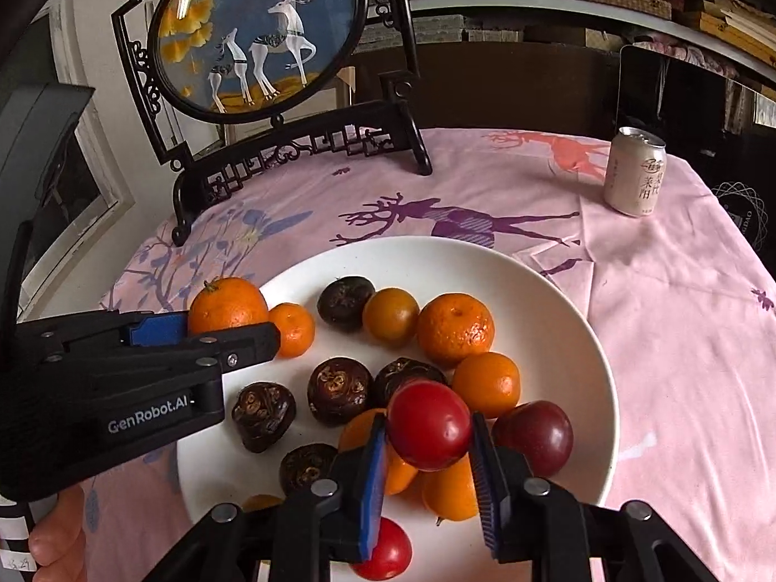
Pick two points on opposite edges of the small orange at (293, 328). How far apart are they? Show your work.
Actual size ≈ 3.6 cm
Endpoints: (288, 302), (299, 356)
Apparent size = √((299 - 288)² + (356 - 302)²) = 55 px
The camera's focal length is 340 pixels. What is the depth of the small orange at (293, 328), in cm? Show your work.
Depth = focal length × actual size / apparent size = 340 × 3.6 / 55 = 22.3 cm
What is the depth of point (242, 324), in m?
0.138
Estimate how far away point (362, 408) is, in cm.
18.0
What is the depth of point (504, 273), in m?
0.224
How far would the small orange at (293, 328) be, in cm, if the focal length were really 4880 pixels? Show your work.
Depth = focal length × actual size / apparent size = 4880 × 3.6 / 55 = 319.4 cm
